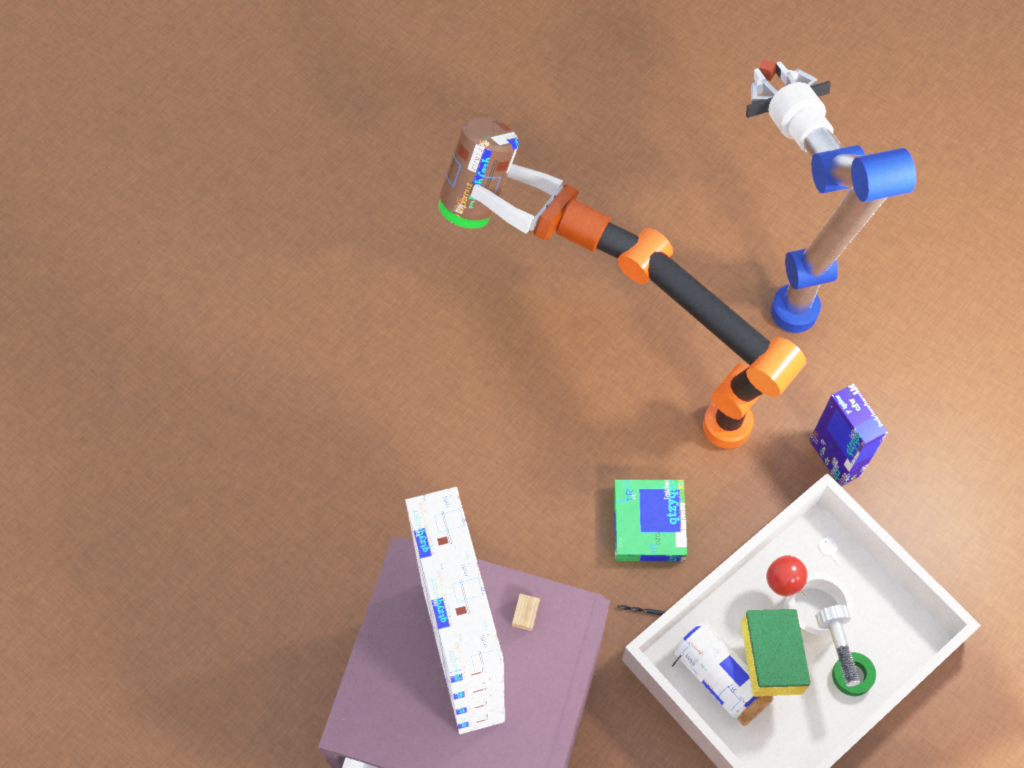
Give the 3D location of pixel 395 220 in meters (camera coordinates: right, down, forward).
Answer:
(-0.193, -0.271, 2.393)

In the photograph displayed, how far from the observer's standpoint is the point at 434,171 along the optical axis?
7.982 feet

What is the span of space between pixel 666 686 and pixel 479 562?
370mm

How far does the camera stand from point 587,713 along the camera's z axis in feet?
6.727

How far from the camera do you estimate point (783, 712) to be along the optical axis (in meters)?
2.048

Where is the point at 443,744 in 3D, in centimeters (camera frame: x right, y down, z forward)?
(-8.1, 42.7, 171.0)

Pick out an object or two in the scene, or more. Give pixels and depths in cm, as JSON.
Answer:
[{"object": "box", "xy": [847, 435], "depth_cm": 208.3}, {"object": "bolt", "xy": [840, 641], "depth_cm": 200.7}]

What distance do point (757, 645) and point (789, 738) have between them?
0.505 feet

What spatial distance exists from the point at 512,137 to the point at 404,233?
0.338 metres

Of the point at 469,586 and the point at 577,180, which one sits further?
the point at 577,180

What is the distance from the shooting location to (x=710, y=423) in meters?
2.201

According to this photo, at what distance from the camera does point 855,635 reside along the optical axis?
2095mm

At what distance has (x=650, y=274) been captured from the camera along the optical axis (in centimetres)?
209.9

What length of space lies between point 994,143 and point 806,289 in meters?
0.522

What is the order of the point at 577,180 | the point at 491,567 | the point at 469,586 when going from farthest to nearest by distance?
the point at 577,180 > the point at 491,567 > the point at 469,586

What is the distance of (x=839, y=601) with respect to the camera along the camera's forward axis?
2102 mm

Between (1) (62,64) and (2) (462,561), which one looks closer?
(2) (462,561)

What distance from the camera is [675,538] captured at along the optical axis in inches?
83.73
